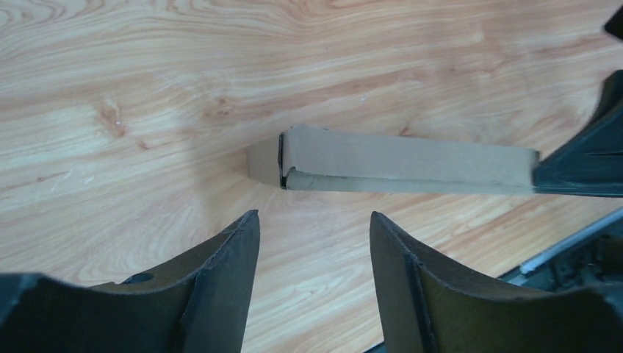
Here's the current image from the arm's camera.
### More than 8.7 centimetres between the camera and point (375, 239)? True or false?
true

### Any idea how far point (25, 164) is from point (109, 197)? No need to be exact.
I'd say 6 centimetres.

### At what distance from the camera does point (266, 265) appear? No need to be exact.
Depth: 30 centimetres.

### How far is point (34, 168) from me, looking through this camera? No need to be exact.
Somewhere near 24 centimetres.

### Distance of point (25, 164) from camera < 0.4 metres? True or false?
true

